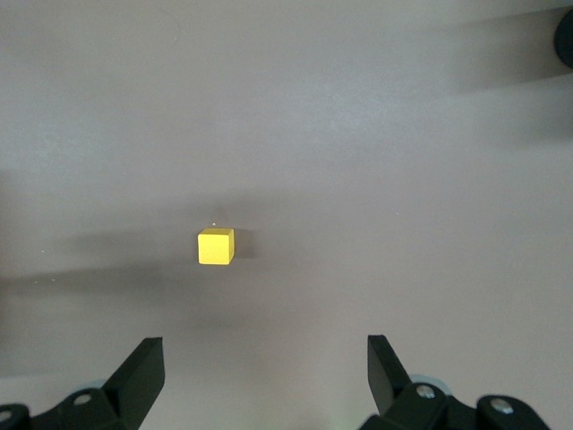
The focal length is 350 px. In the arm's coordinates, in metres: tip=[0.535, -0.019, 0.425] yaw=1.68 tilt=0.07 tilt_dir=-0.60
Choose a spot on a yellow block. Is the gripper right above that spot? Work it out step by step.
Yellow block: at (216, 242)
Spot straight below the gripper: (292, 208)
Gap right in the picture ≈ -0.118 m
Gap up in the picture ≈ -0.044 m
Picture right, in the arm's axes = (cos(yaw), sin(yaw)) = (cos(1.68), sin(1.68)) = (-0.109, 0.994)
Picture up, in the arm's axes = (-sin(yaw), cos(yaw)) = (-0.994, -0.109)
Move = gap right × picture right + gap up × picture up = -0.118 × (-0.109, 0.994) + (-0.044) × (-0.994, -0.109) = (0.057, -0.112) m
Target = tip + move = (0.535, -0.019) + (0.057, -0.112) = (0.592, -0.131) m
Length of the move = √(0.057² + (-0.112)²) = 0.126 m
Lined up (within 0.02 m)? 0.126 ≥ 0.02, so no
